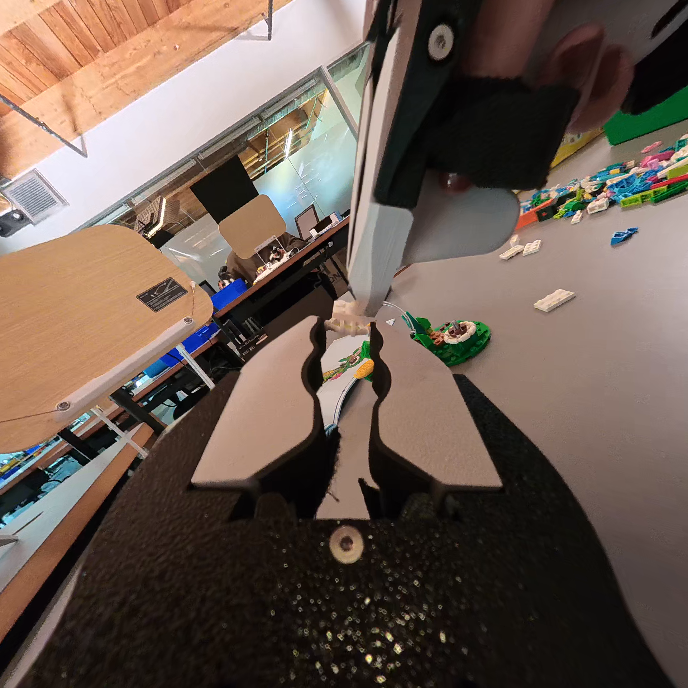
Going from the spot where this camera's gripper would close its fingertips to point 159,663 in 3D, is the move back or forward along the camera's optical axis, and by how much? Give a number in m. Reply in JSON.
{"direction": "back", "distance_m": 0.106}

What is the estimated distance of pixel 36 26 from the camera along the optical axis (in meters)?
2.330

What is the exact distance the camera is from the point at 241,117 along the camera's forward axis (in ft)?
11.041

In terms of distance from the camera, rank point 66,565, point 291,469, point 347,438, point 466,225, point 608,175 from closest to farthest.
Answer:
1. point 291,469
2. point 466,225
3. point 347,438
4. point 608,175
5. point 66,565

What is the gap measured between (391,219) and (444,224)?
0.083ft

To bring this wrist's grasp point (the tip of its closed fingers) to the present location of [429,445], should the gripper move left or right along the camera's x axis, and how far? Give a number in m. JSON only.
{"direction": "right", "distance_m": 0.021}

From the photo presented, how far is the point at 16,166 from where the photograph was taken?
286.7cm

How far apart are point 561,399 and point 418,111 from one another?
0.171 m

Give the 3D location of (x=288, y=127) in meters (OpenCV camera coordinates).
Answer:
(-0.695, -2.701, 3.599)

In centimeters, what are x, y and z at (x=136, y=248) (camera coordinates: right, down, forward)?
(-36.1, -16.7, 50.2)

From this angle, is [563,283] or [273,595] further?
[563,283]

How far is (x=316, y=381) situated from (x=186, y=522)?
0.186 ft

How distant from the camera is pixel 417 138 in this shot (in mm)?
81

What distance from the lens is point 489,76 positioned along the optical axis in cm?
7.6

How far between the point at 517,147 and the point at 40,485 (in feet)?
8.535

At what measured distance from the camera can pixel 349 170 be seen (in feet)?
12.915

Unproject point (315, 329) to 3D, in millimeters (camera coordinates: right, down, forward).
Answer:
(-12, -6, 120)

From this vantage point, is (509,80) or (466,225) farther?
(466,225)

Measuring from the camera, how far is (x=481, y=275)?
368 mm

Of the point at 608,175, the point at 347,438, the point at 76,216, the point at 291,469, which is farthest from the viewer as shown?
the point at 76,216

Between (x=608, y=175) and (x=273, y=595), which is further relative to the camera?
(x=608, y=175)

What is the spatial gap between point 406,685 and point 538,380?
19.5 centimetres

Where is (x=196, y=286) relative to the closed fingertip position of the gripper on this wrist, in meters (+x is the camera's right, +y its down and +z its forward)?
(-0.272, -0.096, 0.389)

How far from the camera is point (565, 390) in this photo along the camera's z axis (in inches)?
6.76

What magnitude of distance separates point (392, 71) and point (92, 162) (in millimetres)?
4430

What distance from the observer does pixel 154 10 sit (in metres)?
2.807

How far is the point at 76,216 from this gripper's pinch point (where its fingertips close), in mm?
4378
